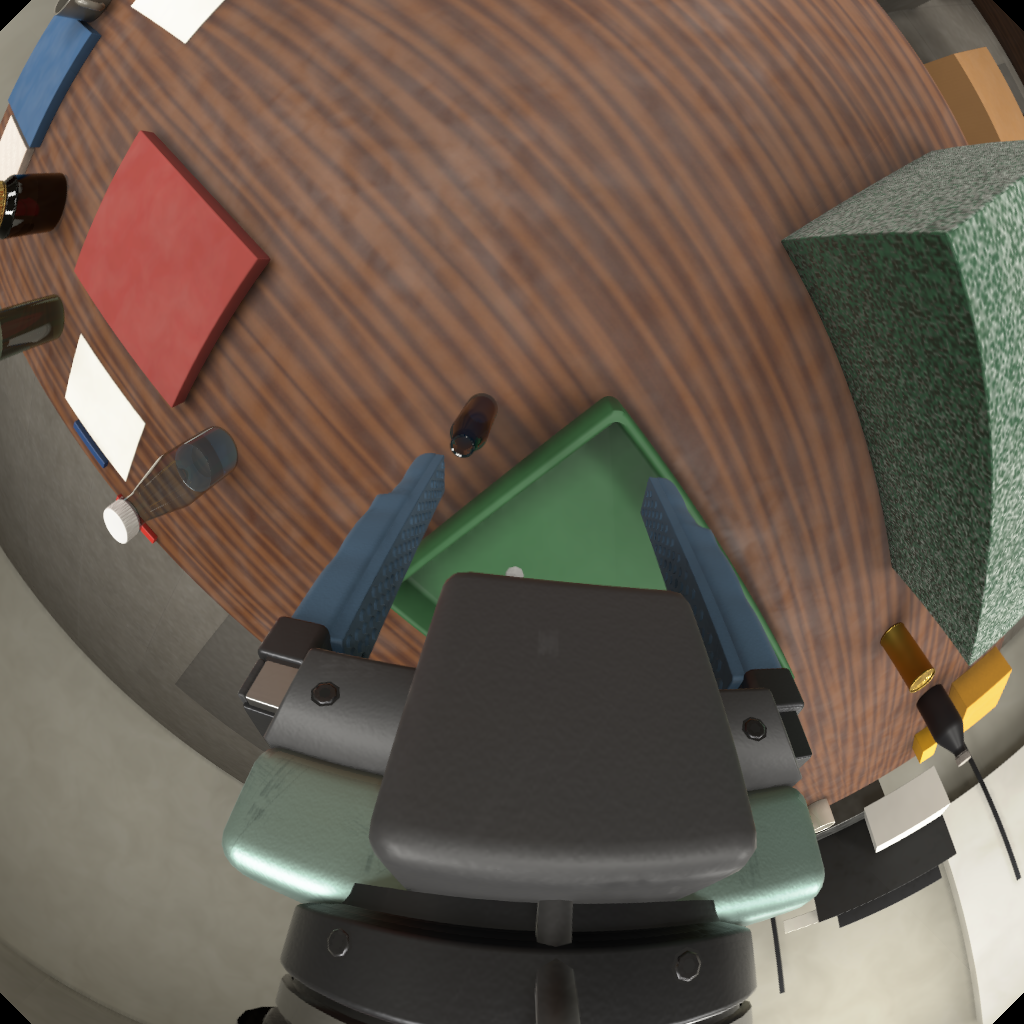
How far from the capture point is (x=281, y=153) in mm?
229

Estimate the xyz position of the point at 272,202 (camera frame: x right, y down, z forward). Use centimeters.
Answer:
(-20.5, -26.5, 25.3)

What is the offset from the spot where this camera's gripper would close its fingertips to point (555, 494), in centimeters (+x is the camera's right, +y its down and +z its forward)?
(2.5, -0.4, 20.1)

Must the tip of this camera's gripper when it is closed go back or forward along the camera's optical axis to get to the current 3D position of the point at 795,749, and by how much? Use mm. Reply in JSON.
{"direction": "back", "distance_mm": 109}

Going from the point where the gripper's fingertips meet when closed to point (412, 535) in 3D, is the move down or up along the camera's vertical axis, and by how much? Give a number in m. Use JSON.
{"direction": "down", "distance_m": 0.019}

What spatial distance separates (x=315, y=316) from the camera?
306 millimetres

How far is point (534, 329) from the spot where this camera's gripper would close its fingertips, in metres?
0.188

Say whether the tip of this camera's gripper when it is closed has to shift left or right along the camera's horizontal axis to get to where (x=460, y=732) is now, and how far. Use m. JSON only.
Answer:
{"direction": "left", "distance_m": 0.018}

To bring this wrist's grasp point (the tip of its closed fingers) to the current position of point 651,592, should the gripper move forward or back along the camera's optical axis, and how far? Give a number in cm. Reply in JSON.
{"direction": "back", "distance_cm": 11.8}

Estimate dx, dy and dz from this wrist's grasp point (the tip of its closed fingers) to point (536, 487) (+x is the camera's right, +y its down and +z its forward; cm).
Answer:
(0.8, -1.0, 19.9)

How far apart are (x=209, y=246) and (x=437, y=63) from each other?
0.245 metres

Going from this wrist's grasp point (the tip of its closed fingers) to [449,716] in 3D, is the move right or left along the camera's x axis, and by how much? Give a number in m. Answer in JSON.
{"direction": "left", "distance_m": 0.019}

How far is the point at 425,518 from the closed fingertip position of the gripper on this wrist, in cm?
5.1

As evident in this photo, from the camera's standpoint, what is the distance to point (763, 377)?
0.303 metres

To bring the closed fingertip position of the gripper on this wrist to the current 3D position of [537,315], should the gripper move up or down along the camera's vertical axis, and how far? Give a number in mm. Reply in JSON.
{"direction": "up", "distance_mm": 139}

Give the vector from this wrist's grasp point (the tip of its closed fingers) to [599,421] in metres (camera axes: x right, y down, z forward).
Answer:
(0.048, -0.052, 0.121)

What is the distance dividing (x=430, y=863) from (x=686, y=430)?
1.182 feet

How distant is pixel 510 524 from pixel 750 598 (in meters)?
0.243

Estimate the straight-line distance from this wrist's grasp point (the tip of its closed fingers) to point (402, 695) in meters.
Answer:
0.120

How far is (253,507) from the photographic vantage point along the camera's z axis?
1.342 ft
